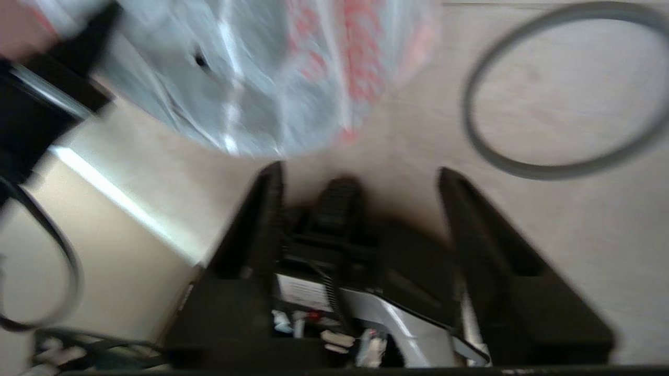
(1) depth from camera for point (423, 221)
Don't use digits.
Solution: Seventy centimetres
(2) Which has the larger depth value, point (97, 142) or point (400, 201)?
Solution: Point (97, 142)
(3) Point (97, 142) to point (423, 221), how far? Don't use digits.
Solution: Eighty-three centimetres
(4) Along the viewing direction, how far away is point (448, 150)? Don't use digits.
Solution: Fifty-six centimetres
(5) What is the distance between the camera and point (437, 287)? Don't use digits.
Solution: Fifty-six centimetres
(6) I need to know: is point (347, 166) over 38 centimetres from the camera? Yes or no?
Solution: Yes
